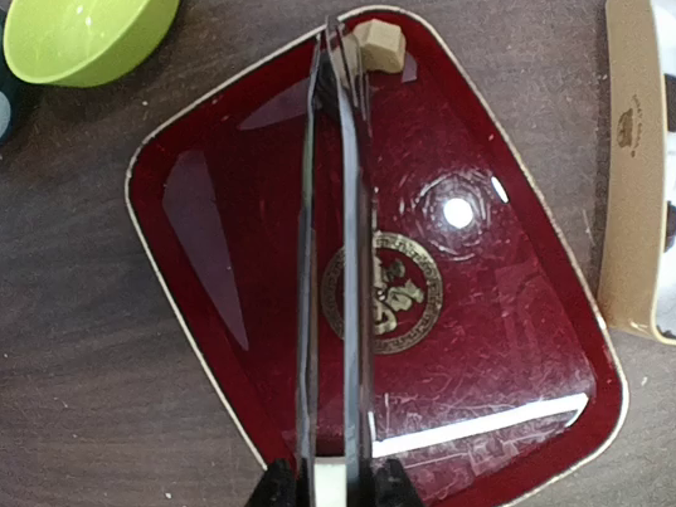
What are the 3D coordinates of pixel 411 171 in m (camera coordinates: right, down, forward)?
(0.034, -0.038, 0.191)

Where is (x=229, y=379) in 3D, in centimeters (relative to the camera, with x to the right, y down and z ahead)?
(-5.1, 5.9, 18.8)

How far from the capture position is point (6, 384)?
0.222 m

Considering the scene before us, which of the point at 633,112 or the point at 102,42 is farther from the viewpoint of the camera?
the point at 102,42

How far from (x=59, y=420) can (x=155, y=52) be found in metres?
0.235

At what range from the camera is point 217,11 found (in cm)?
20.8

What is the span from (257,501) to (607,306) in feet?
0.572

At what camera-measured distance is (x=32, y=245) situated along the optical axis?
0.219 meters

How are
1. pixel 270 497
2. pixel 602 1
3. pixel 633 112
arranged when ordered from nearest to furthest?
pixel 270 497
pixel 633 112
pixel 602 1

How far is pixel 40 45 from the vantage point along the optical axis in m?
0.189

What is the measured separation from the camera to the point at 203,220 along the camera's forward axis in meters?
0.203

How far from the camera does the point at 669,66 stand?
17.1cm

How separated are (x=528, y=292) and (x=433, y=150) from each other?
0.260 feet

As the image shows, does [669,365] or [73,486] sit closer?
[669,365]

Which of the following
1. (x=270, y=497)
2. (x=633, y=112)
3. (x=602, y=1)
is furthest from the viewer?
(x=602, y=1)

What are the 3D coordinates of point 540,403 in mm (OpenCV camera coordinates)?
(99, 72, 181)

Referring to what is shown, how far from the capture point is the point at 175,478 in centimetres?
20.5

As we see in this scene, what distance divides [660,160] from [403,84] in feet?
0.399

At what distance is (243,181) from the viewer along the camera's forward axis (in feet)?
0.657

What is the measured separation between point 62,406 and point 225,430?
0.115 m

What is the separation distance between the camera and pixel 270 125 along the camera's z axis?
19.9cm

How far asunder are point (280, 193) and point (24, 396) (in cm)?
22.2

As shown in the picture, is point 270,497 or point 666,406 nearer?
point 270,497
